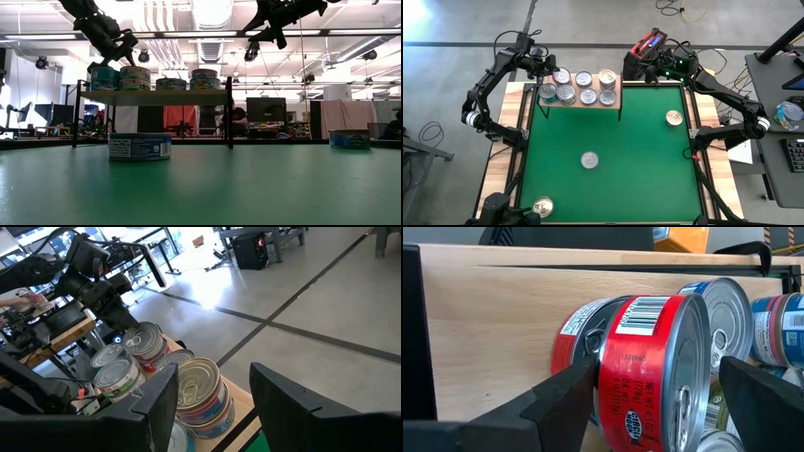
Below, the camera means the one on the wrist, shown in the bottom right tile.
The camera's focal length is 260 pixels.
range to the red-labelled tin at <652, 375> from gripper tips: 0.6 in
